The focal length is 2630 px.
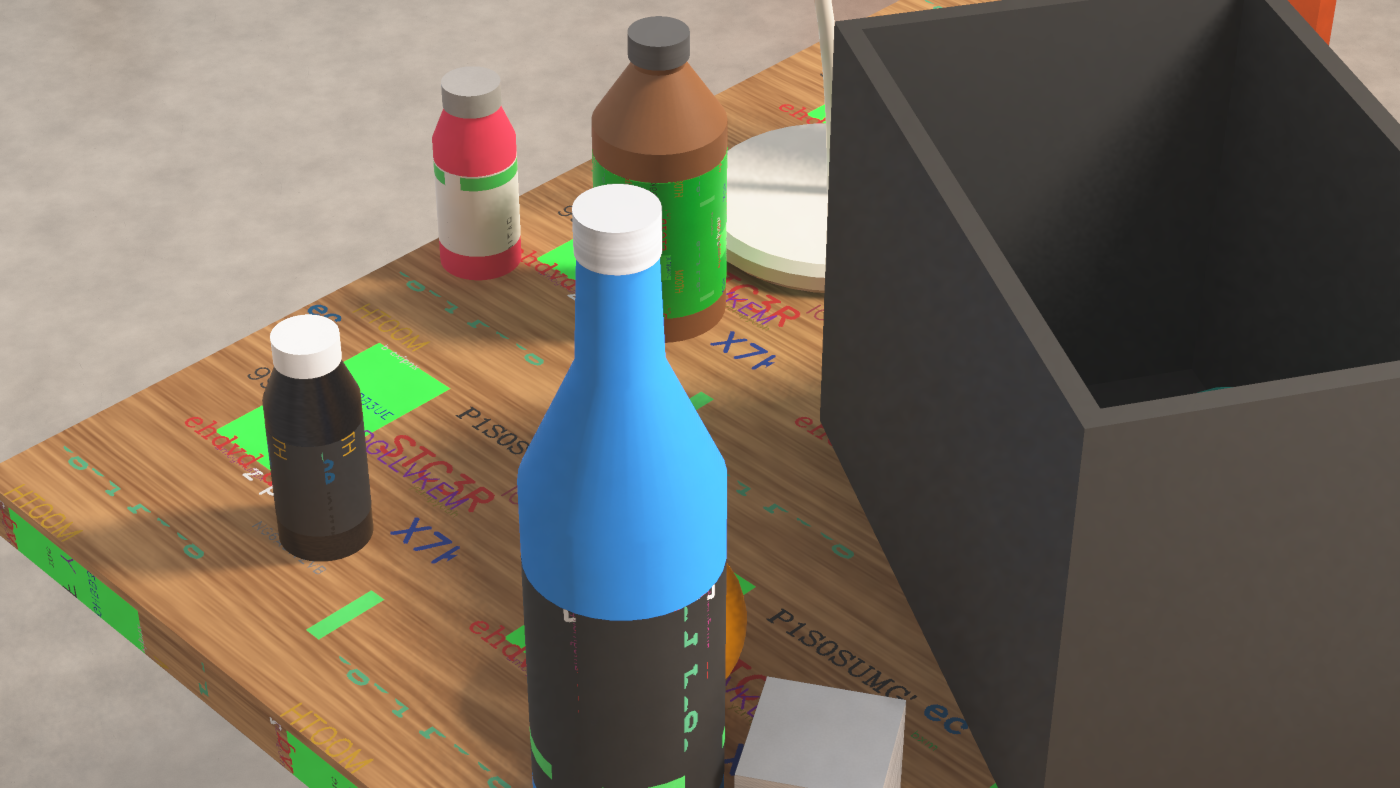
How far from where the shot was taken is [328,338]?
3.755 feet

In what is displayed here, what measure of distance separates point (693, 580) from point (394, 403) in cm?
38.3

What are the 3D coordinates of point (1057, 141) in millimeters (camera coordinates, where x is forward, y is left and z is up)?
(1206, -164, 116)

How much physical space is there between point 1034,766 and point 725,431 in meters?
0.299

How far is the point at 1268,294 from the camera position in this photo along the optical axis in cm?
120.9

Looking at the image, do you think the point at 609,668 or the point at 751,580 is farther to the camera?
the point at 751,580

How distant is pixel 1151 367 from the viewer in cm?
130.3

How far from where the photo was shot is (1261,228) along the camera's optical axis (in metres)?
1.205

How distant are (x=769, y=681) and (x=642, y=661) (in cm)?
11.1

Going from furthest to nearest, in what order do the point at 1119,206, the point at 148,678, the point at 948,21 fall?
the point at 148,678, the point at 1119,206, the point at 948,21

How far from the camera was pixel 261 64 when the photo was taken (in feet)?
9.971

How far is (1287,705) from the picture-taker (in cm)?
103.2

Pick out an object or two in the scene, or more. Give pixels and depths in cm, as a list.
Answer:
- bottle (316, 443): 115.6 cm

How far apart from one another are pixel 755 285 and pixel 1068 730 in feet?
1.396

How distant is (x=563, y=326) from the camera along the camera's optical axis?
52.91 inches

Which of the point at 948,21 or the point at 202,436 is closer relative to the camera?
the point at 948,21

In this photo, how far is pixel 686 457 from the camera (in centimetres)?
92.4

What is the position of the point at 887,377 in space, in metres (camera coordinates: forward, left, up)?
(1.152, -0.082, 0.007)
